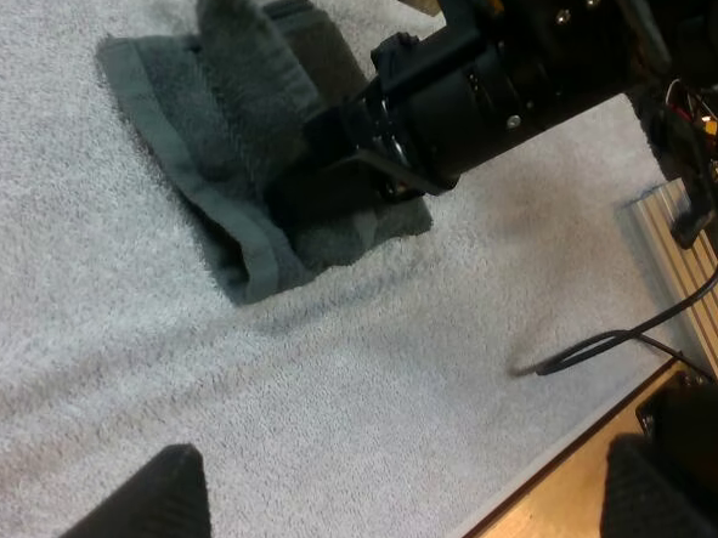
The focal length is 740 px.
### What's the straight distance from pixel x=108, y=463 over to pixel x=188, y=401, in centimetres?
4.5

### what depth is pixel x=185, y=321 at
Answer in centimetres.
35.9

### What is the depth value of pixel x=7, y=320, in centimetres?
31.6

